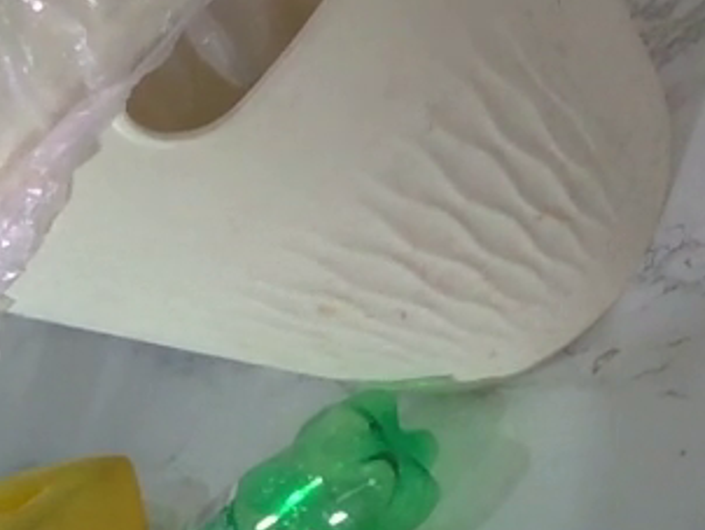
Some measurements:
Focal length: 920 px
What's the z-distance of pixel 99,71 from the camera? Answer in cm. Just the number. 16.5
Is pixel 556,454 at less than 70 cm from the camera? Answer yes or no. Yes.
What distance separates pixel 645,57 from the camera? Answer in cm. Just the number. 37.2
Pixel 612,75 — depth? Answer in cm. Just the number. 31.6
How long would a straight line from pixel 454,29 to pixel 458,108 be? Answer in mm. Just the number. 25
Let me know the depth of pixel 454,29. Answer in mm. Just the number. 224
